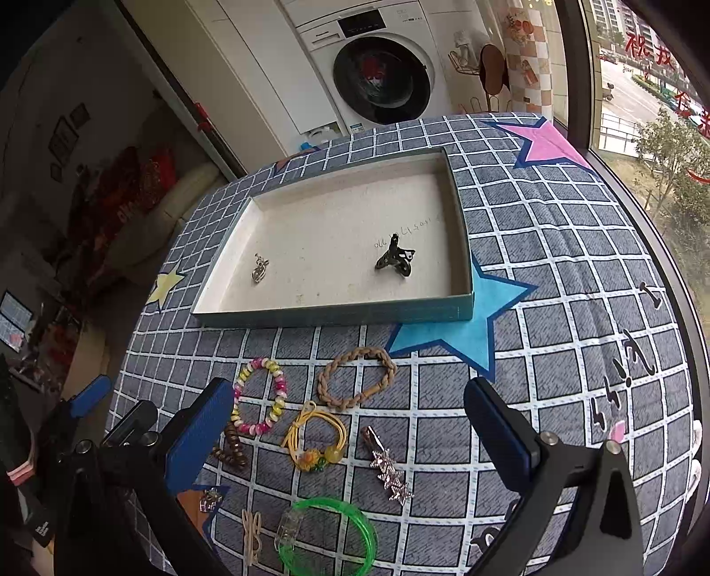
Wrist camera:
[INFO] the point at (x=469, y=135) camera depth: 33.2 centimeters
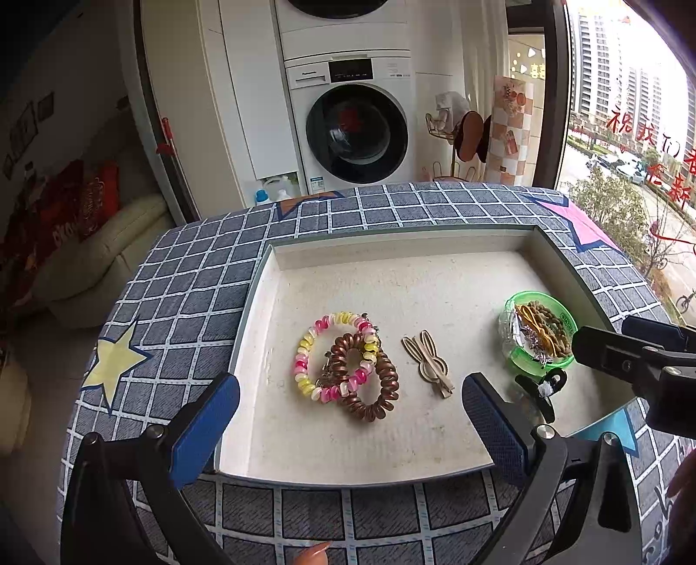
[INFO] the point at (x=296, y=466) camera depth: 14.3 centimeters
